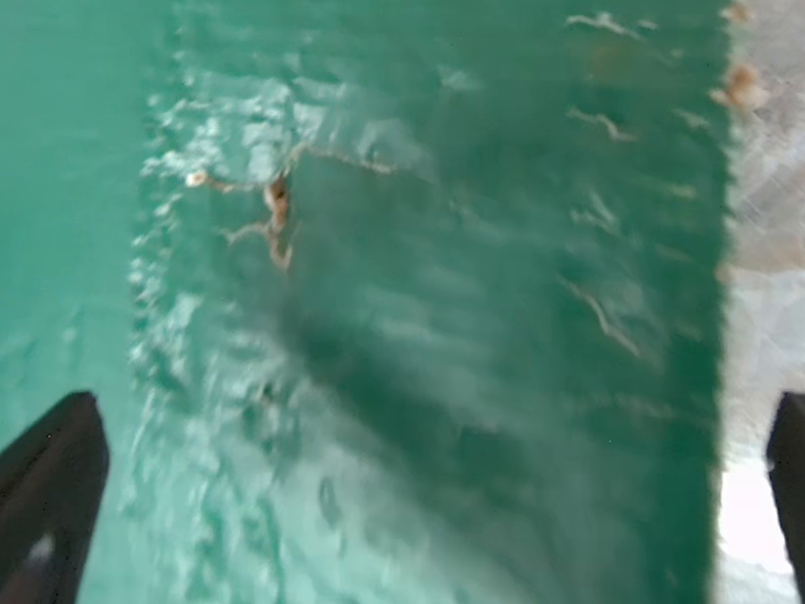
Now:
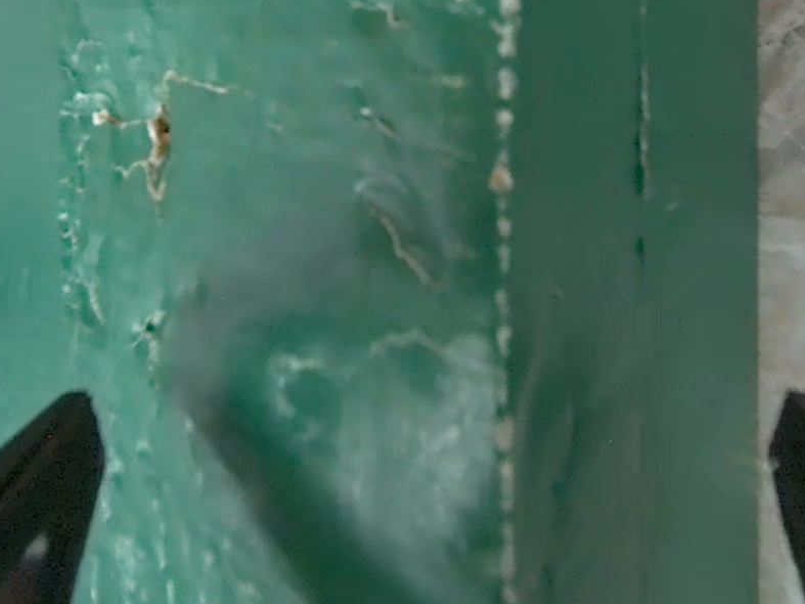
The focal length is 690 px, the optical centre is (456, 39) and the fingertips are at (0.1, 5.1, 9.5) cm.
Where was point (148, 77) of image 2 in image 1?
[272, 145]
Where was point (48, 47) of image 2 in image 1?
[125, 100]
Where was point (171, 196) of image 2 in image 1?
[302, 263]
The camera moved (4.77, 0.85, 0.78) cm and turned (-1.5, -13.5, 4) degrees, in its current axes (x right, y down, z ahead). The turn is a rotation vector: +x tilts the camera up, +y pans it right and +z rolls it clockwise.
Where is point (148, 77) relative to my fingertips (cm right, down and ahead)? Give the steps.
Same point in image 1: (272, 145)
Lens distortion: small
Corrected for the turn = (272, 145) rotated by (1.5, 13.5, -4) degrees = (446, 130)
Shift in x = 446 - 148 = 298 px
Pixels from centre = 446 - 456 = -10 px
Depth = (focal length * move right - pixels from centre * move ahead) / shift = (690 * 4.77 - (-10) * 0.78) / 298 = (3291.3 - (-7.8)) / 298 = 3299.1 / 298 = 11.1 cm
Right of the camera = (x - centre x) * depth / focal length = (148 - 456) * 11.1 / 690 = -5.0 cm
Down from the camera = (y - centre y) * depth / focal length = (77 - 39) * 11.1 / 690 = 0.6 cm
From the fingertips = (right, down, depth) - fingertips = (-5.0, 0.6, 11.1) - (0.1, 5.1, 9.5) = (-5.1, -4.5, 1.6) cm
Between the fingers? no
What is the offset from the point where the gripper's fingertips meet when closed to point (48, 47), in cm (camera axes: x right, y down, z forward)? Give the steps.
Same point in image 1: (125, 100)
Lens distortion: small
Corrected for the turn = (125, 100) rotated by (1.5, 13.5, -4) degrees = (312, 93)
Shift in x = 312 - 48 = 264 px
Pixels from centre = 312 - 456 = -144 px
Depth = (focal length * move right - pixels from centre * move ahead) / shift = (690 * 4.77 - (-144) * 0.78) / 264 = (3291.3 - (-112.32)) / 264 = 3403.62 / 264 = 12.9 cm
Right of the camera = (x - centre x) * depth / focal length = (48 - 456) * 12.9 / 690 = -7.6 cm
Down from the camera = (y - centre y) * depth / focal length = (47 - 39) * 12.9 / 690 = 0.1 cm
From the fingertips = (right, down, depth) - fingertips = (-7.6, 0.1, 12.9) - (0.1, 5.1, 9.5) = (-7.7, -5.0, 3.4) cm
Between the fingers? no
